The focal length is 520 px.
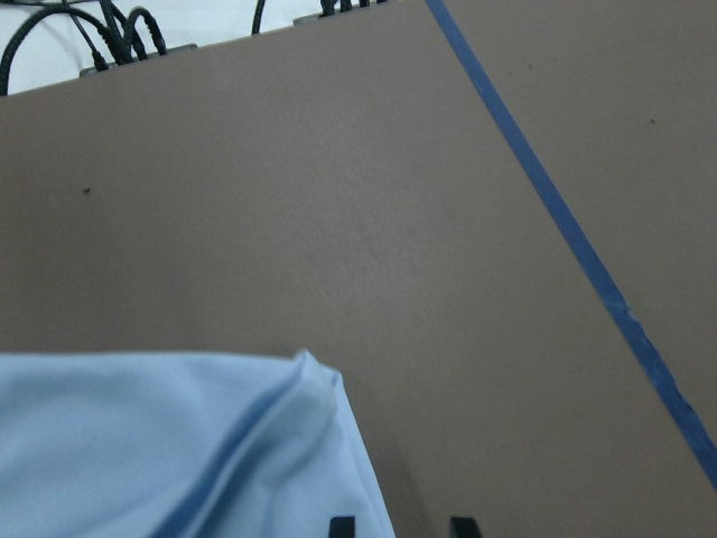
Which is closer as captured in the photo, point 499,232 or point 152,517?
point 152,517

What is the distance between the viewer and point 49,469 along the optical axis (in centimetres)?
19.8

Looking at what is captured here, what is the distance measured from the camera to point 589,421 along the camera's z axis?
21.1cm

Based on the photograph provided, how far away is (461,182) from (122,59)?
225 millimetres

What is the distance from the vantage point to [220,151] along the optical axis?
10.56 inches

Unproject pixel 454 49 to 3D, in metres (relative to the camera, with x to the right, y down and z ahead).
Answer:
(0.055, -0.128, 0.304)

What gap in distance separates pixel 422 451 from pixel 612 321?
0.339 feet

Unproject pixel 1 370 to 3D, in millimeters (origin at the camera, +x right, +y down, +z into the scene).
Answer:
(-150, 43, 216)

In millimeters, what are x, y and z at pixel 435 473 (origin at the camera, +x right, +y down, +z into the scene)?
(29, 80, 201)

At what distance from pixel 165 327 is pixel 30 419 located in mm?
61

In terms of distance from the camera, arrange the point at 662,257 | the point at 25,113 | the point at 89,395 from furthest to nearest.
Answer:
the point at 25,113, the point at 662,257, the point at 89,395

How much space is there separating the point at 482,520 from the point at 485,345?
69mm

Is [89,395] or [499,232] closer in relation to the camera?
[89,395]

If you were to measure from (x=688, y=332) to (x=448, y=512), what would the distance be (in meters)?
0.133

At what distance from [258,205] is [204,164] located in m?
0.039

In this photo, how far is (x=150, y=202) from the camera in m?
0.254

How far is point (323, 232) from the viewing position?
248 millimetres

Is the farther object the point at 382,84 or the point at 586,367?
the point at 382,84

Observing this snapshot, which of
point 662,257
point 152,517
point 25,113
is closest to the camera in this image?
point 152,517

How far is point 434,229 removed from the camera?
250 millimetres

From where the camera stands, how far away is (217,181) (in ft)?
0.854

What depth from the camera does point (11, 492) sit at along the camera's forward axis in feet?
0.637

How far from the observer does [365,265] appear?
0.790ft
